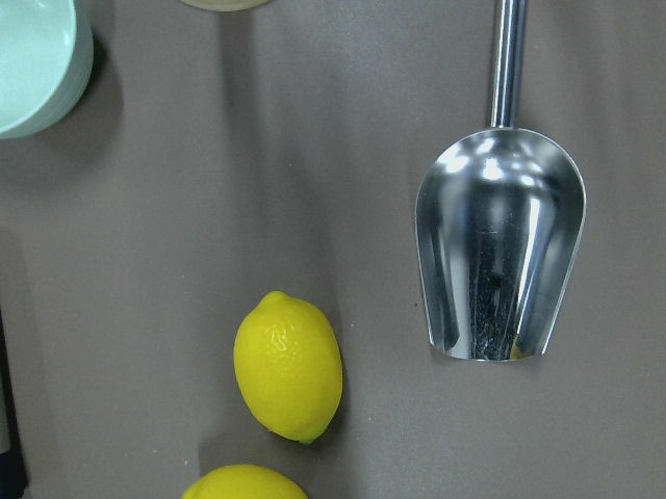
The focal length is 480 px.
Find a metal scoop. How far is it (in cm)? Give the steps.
Position in the image: (498, 244)
Opposite edges: (434, 163), (585, 206)
Size in the image = √((585 − 434)² + (206 − 163)²) = 157 px
Actual size ≈ 9.1 cm
Distance = focal length × actual size / size in the image = 480 × 9.1 / 157 = 27.8 cm
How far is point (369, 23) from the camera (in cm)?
33.9
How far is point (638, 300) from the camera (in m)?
0.313
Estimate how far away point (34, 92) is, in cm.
36.1
